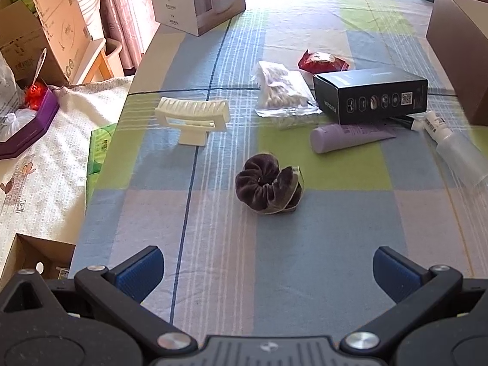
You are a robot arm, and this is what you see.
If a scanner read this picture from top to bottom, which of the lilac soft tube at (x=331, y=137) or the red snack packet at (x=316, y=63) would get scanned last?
The lilac soft tube
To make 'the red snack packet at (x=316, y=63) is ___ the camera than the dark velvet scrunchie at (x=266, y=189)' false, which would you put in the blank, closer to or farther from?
Closer to
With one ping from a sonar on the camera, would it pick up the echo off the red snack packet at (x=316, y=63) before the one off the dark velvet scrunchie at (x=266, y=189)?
No
